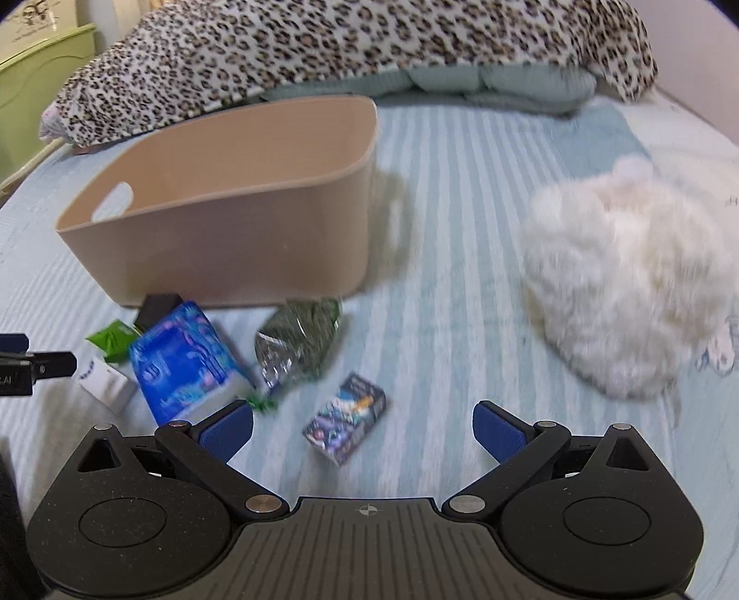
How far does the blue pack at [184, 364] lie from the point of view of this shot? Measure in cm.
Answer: Around 20.3 cm
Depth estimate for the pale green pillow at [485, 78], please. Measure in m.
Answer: Around 0.508 m
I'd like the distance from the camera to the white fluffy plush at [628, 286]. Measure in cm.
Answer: Around 16.1 cm
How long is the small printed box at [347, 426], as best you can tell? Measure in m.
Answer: Around 0.051 m
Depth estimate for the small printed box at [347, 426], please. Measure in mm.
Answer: Around 188 mm
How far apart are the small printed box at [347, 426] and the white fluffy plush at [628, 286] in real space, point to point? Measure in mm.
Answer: Around 185 mm
